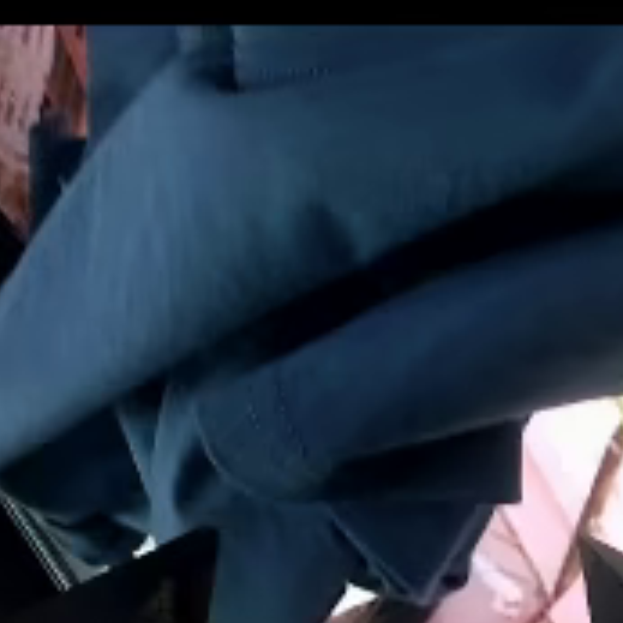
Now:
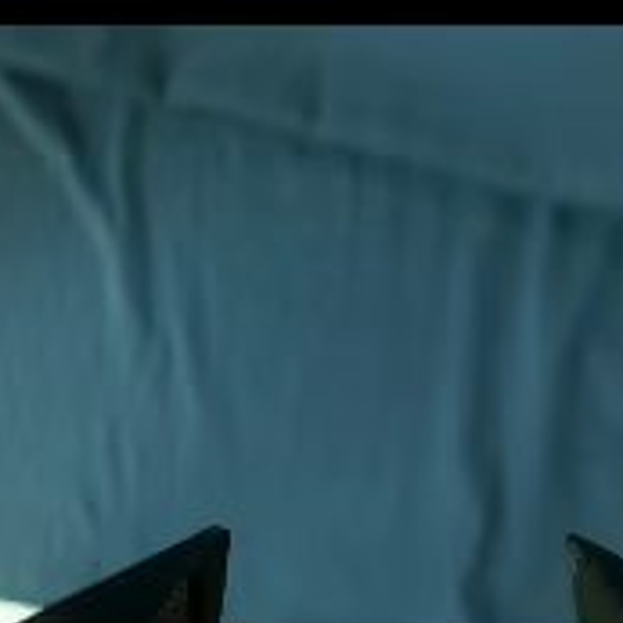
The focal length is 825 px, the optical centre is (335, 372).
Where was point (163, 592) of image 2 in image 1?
on the gripper
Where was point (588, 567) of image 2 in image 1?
on the gripper
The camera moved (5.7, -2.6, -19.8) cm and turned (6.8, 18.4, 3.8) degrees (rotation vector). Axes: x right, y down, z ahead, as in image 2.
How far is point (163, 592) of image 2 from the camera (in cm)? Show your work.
Same point in image 1: it moves with the camera, so can't triangulate
Estimated depth ≈ 13.1 cm
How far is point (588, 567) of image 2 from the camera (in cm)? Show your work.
Same point in image 1: it moves with the camera, so can't triangulate
Estimated depth ≈ 14.7 cm
